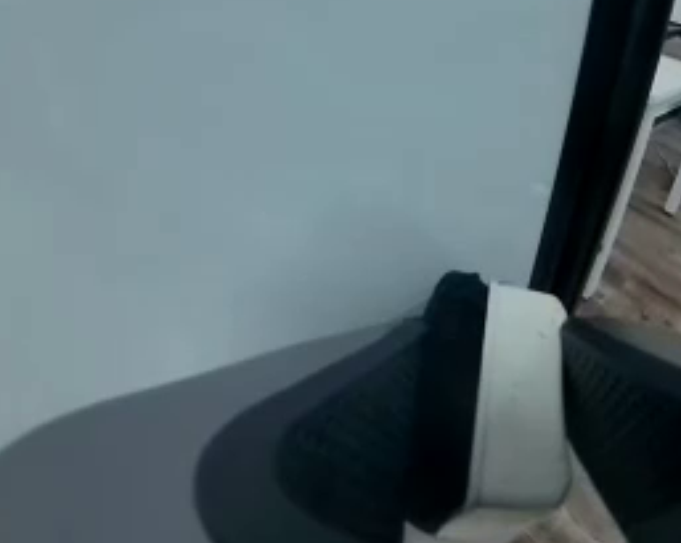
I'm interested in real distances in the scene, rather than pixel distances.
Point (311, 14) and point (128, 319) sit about 0.074 meters from each other.
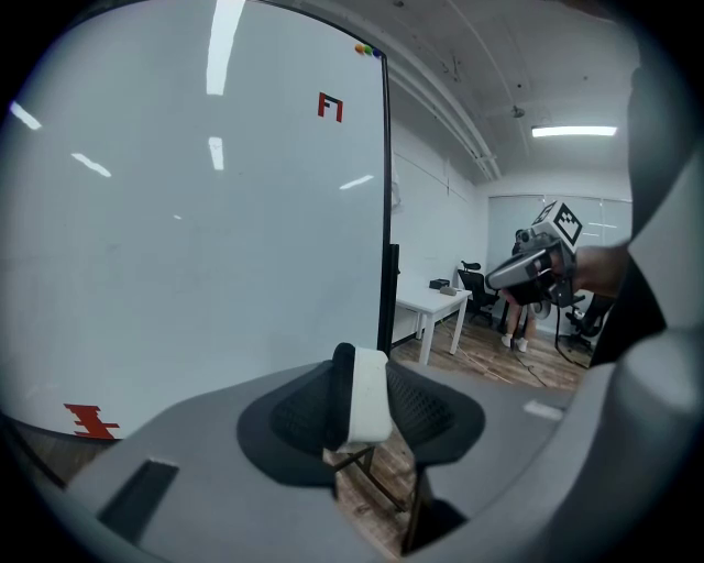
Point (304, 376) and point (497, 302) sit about 3.521 meters from each other.
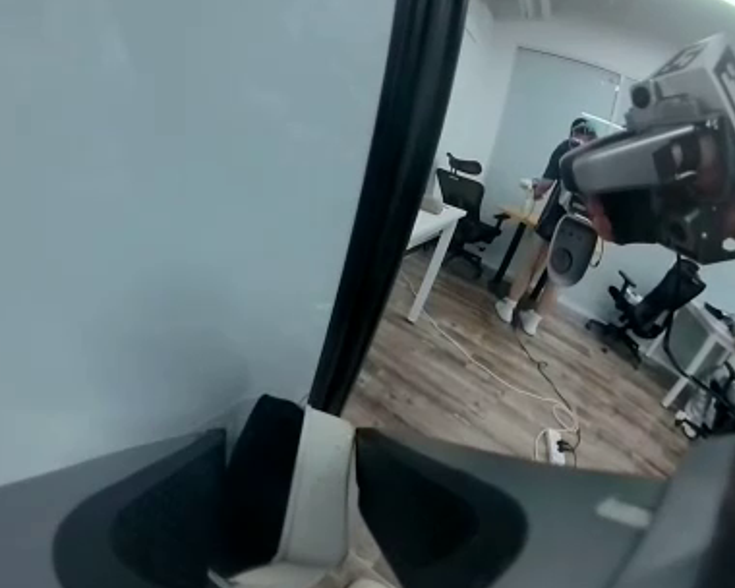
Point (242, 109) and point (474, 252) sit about 3.343 meters from each other.
